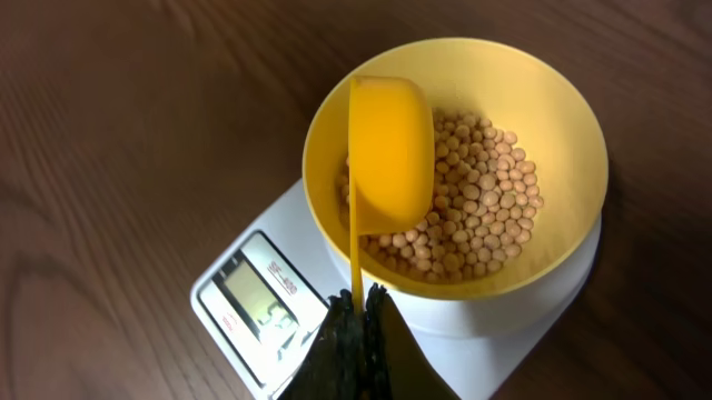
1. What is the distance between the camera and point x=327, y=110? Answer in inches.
Maybe 6.6 inches.
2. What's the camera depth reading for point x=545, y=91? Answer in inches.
That's 6.1 inches.
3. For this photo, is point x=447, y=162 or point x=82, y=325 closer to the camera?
It looks like point x=447, y=162 is nearer.
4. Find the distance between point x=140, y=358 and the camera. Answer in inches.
Close to 8.7 inches.
